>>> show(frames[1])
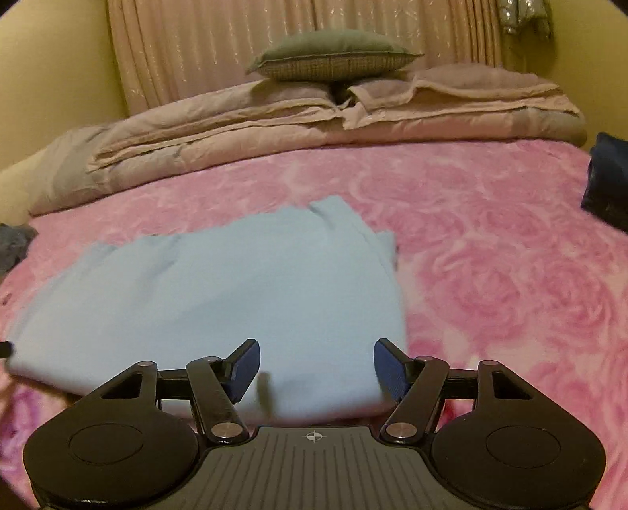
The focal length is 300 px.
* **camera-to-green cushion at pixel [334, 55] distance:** 58.1 cm
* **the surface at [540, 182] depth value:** 40.9 cm
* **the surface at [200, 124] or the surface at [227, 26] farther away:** The surface at [227, 26]
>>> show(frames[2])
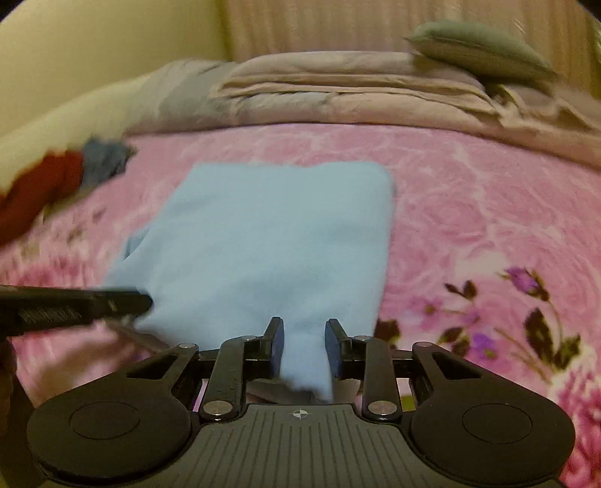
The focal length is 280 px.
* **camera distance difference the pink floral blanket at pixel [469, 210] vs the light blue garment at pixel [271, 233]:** 7.9 cm
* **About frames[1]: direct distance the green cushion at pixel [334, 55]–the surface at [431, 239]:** 53.2 cm
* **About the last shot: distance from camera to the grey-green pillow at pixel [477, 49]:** 40.7 cm
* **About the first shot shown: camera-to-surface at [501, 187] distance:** 40.2 cm
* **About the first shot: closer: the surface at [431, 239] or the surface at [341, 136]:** The surface at [431, 239]
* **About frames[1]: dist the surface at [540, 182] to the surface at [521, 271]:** 29.9 cm
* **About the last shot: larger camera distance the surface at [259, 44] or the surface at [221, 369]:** The surface at [259, 44]
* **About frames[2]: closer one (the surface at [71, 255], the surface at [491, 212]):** The surface at [491, 212]
